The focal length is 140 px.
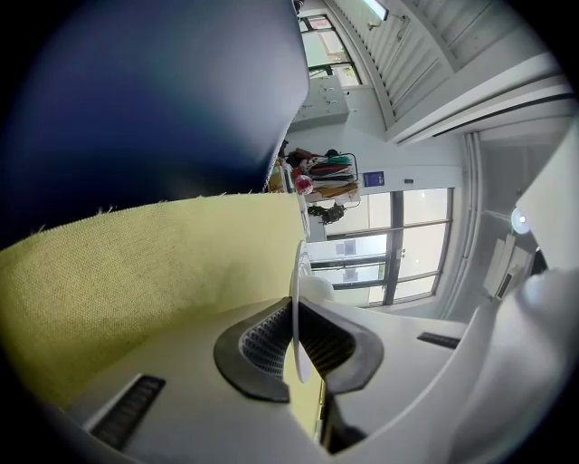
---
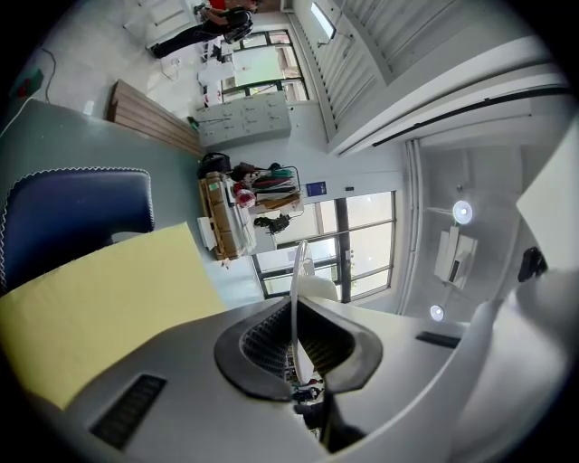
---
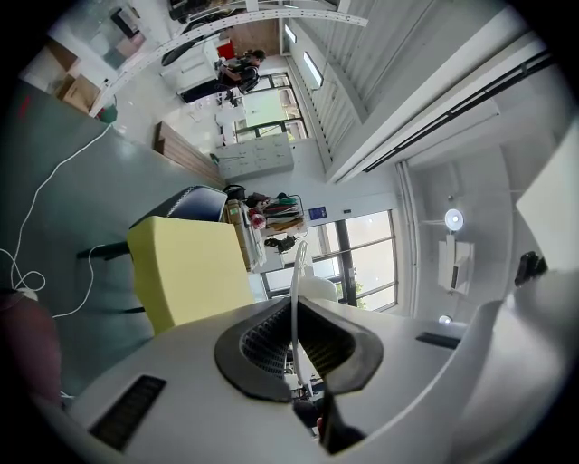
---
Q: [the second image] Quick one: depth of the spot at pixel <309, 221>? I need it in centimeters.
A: approx. 353 cm
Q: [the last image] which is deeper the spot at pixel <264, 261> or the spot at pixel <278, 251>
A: the spot at pixel <278, 251>
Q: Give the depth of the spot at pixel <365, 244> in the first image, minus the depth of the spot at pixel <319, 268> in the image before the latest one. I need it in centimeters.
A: -55 cm
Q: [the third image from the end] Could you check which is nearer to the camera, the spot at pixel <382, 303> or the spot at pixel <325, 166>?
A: the spot at pixel <325, 166>
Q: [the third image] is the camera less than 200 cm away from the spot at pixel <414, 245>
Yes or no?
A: no
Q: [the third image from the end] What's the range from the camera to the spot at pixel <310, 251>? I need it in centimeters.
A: approx. 363 cm
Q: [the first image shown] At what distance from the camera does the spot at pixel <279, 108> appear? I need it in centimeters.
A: approx. 13 cm
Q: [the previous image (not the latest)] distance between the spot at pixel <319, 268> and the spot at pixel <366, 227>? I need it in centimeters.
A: approx. 181 cm
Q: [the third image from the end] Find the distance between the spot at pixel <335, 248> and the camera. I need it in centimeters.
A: approx. 347 cm
